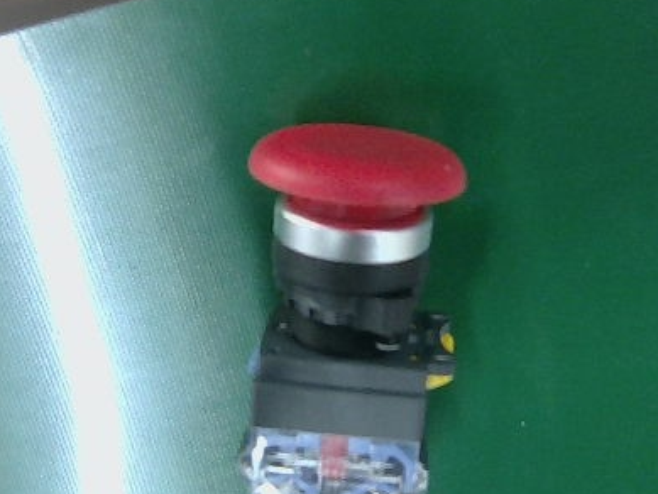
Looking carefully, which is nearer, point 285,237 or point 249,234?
point 285,237

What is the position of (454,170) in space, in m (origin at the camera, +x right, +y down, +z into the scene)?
(0.023, -0.014, 0.142)

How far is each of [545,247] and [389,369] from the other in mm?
44

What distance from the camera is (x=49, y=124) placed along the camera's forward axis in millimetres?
161

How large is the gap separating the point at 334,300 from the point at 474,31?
0.192ft

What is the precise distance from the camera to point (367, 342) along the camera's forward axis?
146 mm

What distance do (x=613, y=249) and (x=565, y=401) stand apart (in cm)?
3.5

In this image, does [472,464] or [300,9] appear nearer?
[300,9]

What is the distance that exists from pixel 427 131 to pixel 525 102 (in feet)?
0.07

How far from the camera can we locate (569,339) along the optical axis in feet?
0.54

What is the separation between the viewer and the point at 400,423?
0.480 ft

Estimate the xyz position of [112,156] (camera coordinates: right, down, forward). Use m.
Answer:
(-0.044, -0.018, 0.162)

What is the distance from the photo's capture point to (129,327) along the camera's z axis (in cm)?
17.2

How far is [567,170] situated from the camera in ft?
0.51

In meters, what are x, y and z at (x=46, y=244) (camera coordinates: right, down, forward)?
(-0.060, 0.000, 0.168)

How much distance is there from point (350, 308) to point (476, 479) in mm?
60

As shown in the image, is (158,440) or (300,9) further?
(158,440)

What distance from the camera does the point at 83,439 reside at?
17.9 cm

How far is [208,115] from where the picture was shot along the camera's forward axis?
15.8cm

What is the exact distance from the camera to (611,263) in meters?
0.16

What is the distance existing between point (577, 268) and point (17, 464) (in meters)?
0.13
